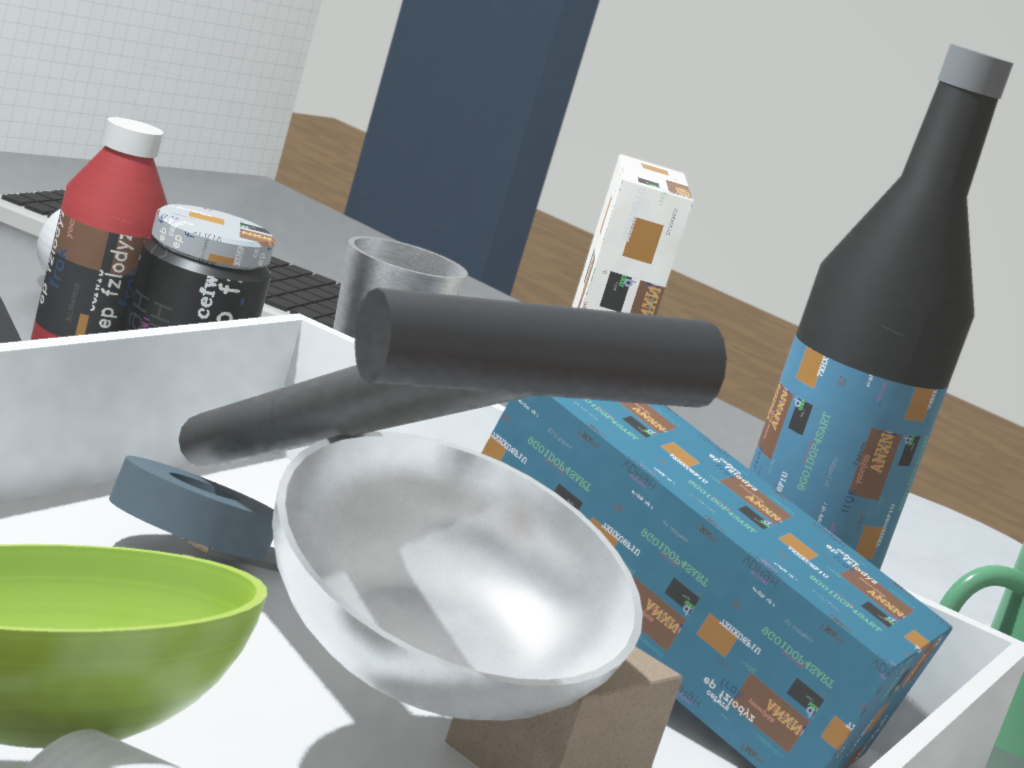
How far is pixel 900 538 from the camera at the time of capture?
114.2cm

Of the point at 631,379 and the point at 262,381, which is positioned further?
the point at 262,381

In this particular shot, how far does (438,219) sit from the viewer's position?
3238 mm

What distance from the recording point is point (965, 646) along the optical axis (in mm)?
790

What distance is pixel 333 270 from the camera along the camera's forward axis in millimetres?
1399

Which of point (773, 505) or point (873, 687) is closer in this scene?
point (873, 687)

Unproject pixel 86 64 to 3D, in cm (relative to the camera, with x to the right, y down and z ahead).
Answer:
(-34.2, -25.7, 148.2)

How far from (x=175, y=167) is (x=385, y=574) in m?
0.97

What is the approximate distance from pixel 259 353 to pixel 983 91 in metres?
0.37

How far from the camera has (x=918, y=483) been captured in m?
4.31

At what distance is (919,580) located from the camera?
107.1 cm

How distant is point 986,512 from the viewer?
4242 mm

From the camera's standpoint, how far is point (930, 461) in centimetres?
455.6

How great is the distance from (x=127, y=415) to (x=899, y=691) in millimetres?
365

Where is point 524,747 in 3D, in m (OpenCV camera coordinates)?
(0.005, 0.133, 0.675)

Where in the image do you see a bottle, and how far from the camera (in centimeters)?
(885,328), 84.1 centimeters

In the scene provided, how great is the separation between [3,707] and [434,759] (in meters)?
0.23

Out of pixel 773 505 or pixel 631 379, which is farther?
pixel 773 505
